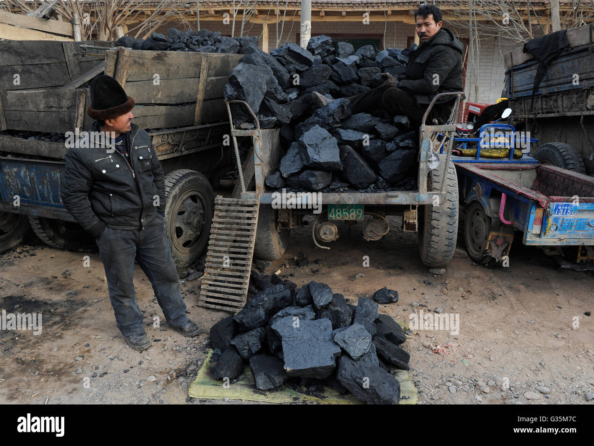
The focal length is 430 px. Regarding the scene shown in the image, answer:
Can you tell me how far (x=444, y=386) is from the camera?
3120mm

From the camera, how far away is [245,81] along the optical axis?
4195mm

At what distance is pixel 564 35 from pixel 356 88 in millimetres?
4106

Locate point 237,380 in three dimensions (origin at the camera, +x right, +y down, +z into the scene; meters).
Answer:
(-0.44, 1.16, 3.20)

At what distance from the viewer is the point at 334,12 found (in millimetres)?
12711

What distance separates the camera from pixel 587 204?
4.07 meters

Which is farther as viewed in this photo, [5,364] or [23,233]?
[23,233]

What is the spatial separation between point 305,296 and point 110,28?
9539 mm

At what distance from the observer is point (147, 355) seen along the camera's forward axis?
11.5ft

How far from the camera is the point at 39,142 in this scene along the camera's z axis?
15.0 feet

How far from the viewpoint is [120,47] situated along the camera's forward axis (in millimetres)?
4245

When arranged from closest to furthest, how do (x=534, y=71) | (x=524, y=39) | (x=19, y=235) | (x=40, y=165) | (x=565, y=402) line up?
(x=565, y=402) < (x=40, y=165) < (x=19, y=235) < (x=534, y=71) < (x=524, y=39)

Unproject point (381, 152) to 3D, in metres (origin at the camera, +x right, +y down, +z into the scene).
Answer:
(0.86, -0.71, 4.40)

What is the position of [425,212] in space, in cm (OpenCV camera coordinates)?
(139, -11, 471)

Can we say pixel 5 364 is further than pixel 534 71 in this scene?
No

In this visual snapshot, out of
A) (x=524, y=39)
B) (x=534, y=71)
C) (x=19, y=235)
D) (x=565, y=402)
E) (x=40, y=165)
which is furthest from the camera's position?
(x=524, y=39)

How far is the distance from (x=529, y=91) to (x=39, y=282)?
28.2 ft

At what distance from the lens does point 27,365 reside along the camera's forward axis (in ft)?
11.1

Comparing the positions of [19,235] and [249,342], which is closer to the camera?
[249,342]

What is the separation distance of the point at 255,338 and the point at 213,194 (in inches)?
101

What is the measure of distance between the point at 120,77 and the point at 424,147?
9.89 ft

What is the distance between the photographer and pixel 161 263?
368cm

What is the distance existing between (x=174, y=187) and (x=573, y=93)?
254 inches
